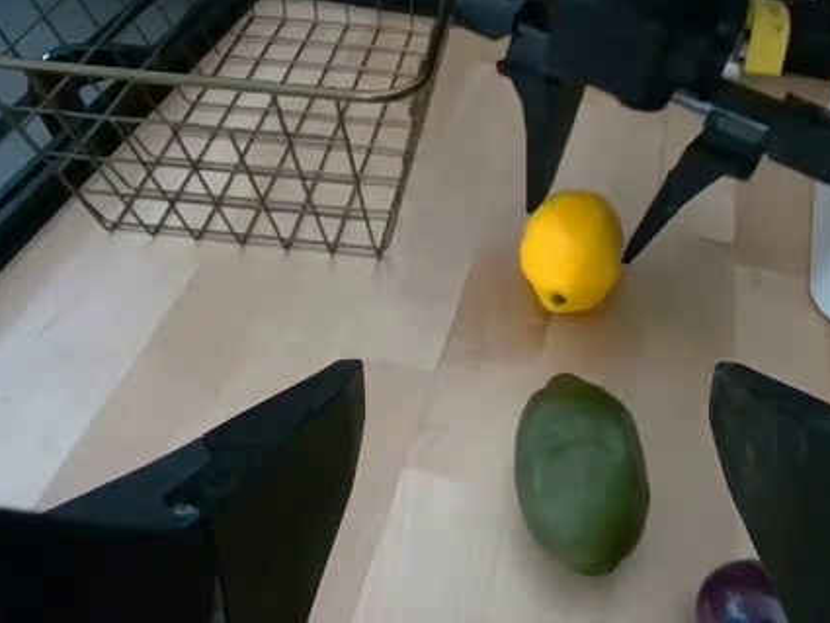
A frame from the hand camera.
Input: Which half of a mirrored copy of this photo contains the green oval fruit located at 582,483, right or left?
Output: left
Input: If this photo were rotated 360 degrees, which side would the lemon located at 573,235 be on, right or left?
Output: right
